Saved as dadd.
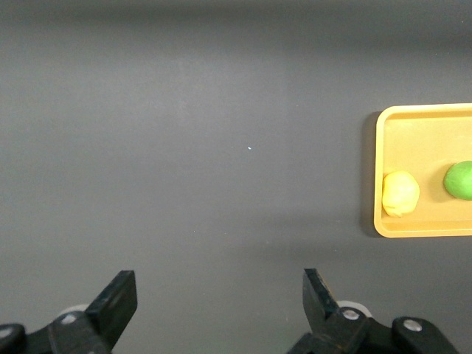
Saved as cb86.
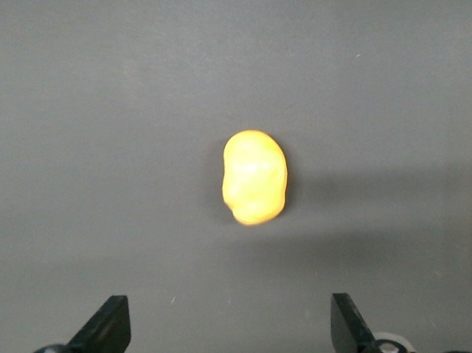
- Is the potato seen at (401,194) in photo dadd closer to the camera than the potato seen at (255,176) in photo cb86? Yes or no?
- no
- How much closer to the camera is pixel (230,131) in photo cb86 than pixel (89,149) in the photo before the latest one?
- 23.2 centimetres
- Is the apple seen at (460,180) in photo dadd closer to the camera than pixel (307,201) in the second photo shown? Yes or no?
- no
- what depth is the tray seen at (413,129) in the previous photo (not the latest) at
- 57.9 centimetres
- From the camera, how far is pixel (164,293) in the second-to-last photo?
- 64.2 centimetres
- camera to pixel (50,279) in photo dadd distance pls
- 64.5 centimetres
